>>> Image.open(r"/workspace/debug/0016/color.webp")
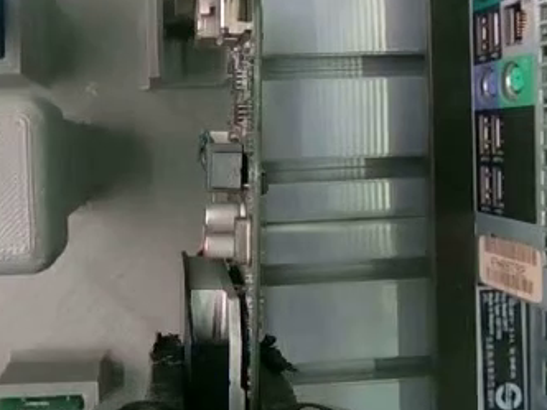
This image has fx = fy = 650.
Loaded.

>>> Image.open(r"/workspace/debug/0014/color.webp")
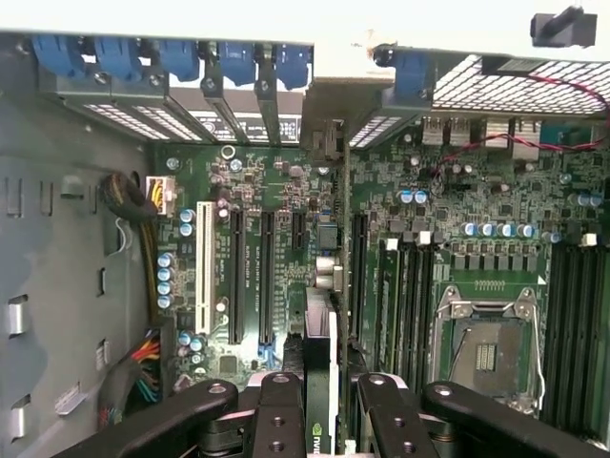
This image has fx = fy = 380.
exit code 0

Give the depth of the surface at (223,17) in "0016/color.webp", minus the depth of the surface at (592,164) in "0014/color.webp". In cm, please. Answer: -13.3 cm.
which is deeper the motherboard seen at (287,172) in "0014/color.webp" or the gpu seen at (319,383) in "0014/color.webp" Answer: The motherboard.
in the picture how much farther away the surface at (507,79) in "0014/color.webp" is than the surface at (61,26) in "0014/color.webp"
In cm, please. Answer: 6.6 cm.
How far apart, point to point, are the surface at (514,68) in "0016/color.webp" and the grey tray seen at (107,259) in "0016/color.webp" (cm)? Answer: 15.7 cm.
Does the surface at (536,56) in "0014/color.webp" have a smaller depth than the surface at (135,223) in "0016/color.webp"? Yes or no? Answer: Yes.
